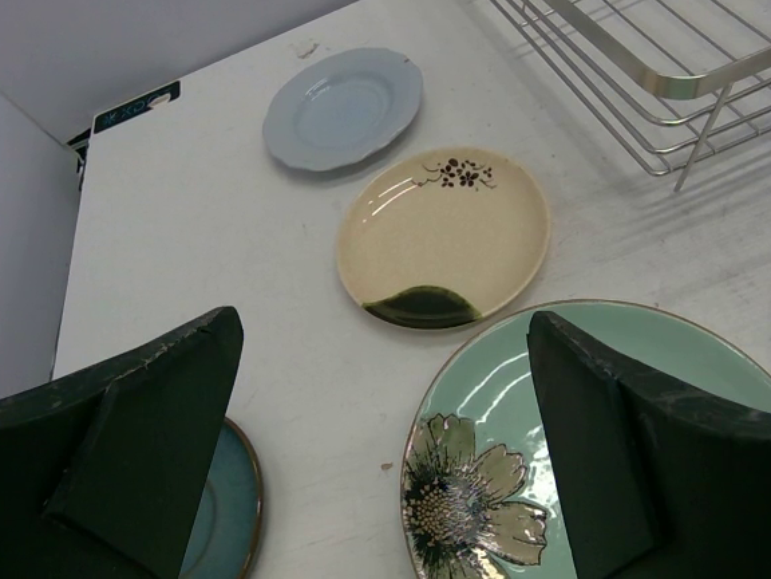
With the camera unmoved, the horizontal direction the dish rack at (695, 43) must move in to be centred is left.
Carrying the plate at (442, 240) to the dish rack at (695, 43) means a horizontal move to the right in the frame.
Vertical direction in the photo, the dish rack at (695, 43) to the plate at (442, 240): down.
